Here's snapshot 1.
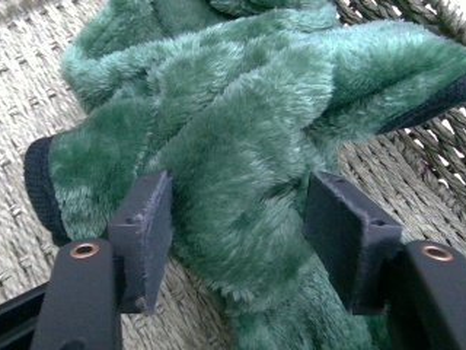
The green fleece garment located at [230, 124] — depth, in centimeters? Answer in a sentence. It's roughly 10.7 centimeters from the lens.
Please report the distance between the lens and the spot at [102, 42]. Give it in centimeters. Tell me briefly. Maybe 13.7 centimeters.
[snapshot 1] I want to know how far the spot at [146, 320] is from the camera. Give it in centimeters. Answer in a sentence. The camera is 13.9 centimeters from the spot at [146, 320].
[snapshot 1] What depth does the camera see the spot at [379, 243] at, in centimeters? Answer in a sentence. I'd estimate 7.3 centimeters.
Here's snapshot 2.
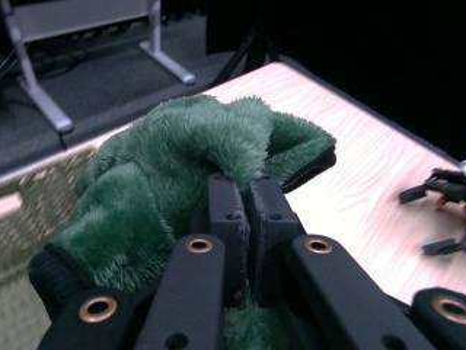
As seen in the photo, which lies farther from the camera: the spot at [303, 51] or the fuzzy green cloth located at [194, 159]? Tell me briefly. the spot at [303, 51]
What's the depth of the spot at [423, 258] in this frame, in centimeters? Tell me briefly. 46.1 centimeters.
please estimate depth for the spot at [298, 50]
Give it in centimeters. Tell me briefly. Somewhere near 170.2 centimeters.
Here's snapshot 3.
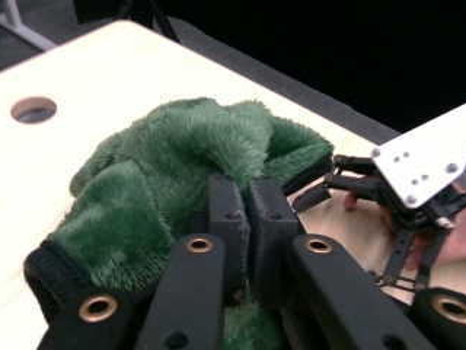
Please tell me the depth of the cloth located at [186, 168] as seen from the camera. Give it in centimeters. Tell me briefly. 11.1 centimeters from the camera.
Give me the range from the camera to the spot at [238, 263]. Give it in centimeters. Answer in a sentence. The camera is 8.1 centimeters from the spot at [238, 263].
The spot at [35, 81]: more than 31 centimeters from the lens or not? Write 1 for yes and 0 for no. 1
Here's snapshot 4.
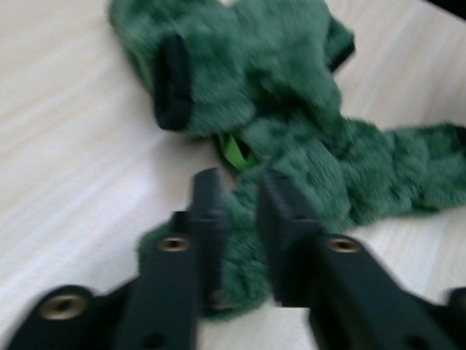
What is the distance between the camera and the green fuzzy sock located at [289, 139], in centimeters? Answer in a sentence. It's about 18.6 centimeters away.
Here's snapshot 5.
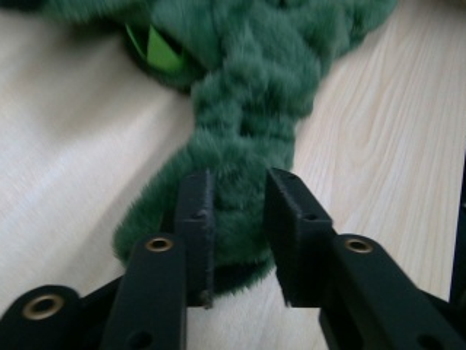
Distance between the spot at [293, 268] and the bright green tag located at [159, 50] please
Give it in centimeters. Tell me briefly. Approximately 11.0 centimeters.
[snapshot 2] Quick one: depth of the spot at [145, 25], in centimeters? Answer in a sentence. The spot at [145, 25] sits about 216.8 centimeters away.
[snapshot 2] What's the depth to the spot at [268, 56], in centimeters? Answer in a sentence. It's roughly 173.2 centimeters from the lens.
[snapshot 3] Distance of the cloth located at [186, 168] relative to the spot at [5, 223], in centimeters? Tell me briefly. About 24.9 centimeters apart.
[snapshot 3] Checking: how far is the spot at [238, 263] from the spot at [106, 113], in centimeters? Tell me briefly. Straight line: 35.5 centimeters.
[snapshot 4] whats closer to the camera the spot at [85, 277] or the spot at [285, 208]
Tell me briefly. Should be the spot at [285, 208].
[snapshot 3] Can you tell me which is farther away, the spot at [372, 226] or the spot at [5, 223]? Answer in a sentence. It's the spot at [372, 226].
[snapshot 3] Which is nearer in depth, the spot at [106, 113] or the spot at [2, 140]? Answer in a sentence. The spot at [2, 140] is closest.
